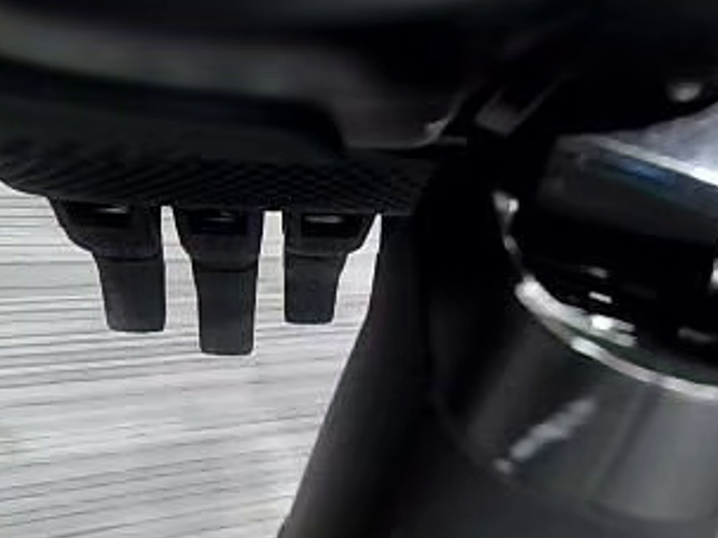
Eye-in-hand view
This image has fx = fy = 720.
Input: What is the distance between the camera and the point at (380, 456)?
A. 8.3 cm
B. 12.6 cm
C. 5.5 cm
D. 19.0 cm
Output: A. 8.3 cm
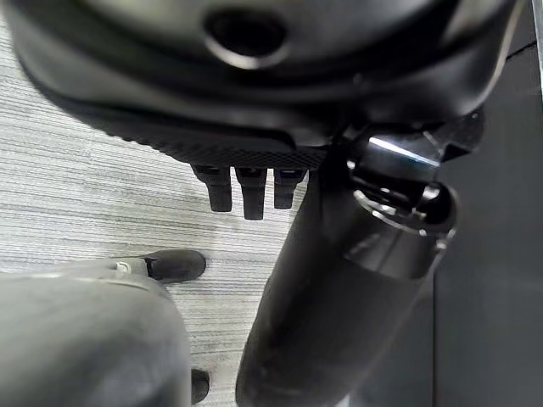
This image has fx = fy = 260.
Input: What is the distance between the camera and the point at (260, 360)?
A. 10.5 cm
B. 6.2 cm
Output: A. 10.5 cm
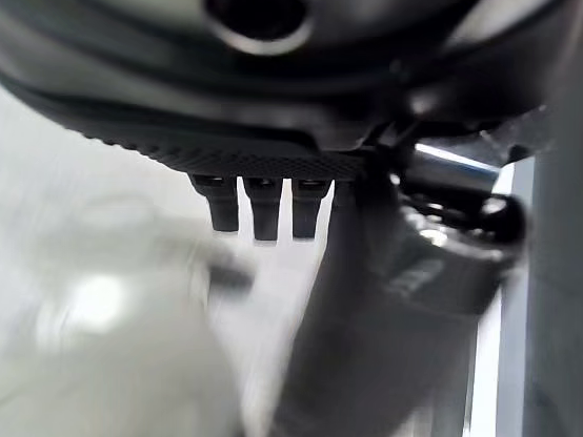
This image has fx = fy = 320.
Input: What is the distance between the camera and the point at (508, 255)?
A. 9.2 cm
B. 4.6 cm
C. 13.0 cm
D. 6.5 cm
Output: D. 6.5 cm
